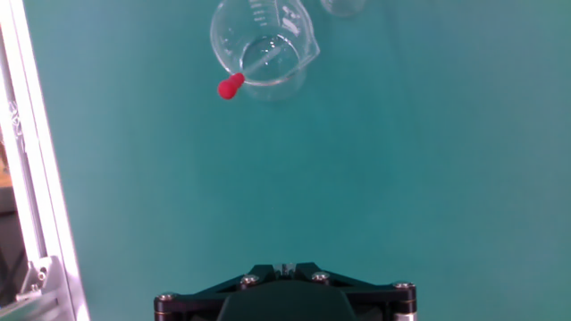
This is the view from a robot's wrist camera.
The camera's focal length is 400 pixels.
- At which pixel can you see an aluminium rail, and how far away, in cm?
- (31, 206), 46.3 cm
